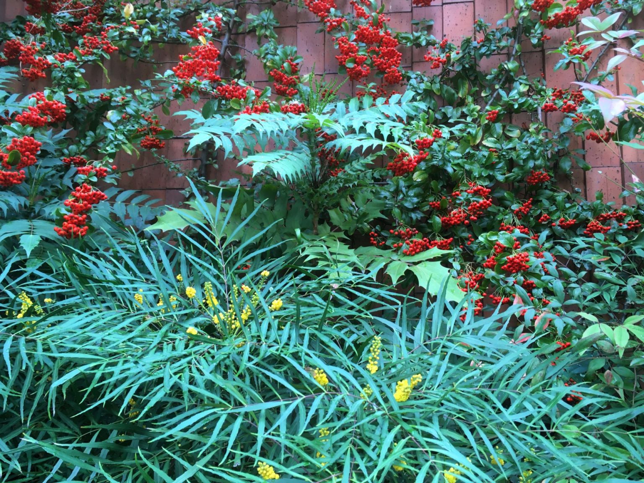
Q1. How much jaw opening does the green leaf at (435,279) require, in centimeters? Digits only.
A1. 4.6

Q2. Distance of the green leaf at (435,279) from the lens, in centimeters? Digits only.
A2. 98.7

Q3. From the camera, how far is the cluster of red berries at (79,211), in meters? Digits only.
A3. 1.010

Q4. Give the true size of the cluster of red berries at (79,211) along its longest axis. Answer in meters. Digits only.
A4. 0.090

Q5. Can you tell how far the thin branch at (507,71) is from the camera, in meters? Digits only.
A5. 1.208

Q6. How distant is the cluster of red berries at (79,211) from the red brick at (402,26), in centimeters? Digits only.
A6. 73.3

